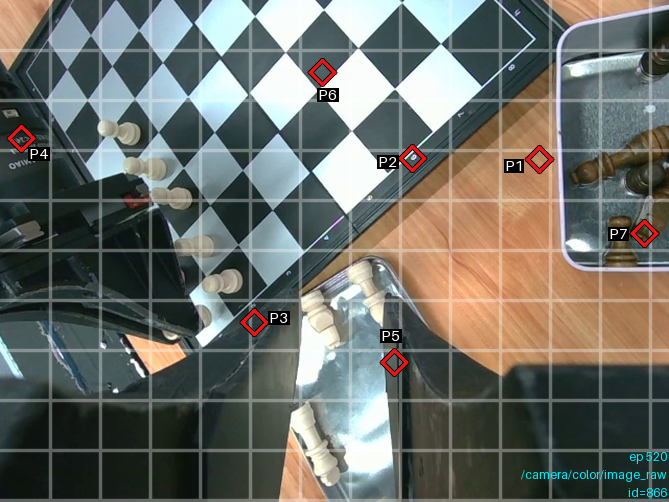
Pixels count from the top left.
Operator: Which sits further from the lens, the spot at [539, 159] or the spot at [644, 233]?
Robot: The spot at [539, 159] lies farther out.
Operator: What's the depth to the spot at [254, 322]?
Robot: Its depth is about 11.7 centimeters.
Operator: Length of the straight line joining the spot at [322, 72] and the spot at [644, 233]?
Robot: Around 20.3 centimeters.
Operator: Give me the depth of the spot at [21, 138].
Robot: About 21.0 centimeters.
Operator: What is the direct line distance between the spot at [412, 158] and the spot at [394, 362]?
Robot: My estimate is 17.9 centimeters.
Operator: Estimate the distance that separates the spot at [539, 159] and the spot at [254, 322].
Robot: About 20.6 centimeters apart.
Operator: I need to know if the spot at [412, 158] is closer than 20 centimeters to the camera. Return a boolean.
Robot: false
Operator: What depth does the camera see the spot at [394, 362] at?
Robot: It's 10.2 centimeters away.
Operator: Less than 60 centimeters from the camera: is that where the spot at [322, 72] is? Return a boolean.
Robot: true
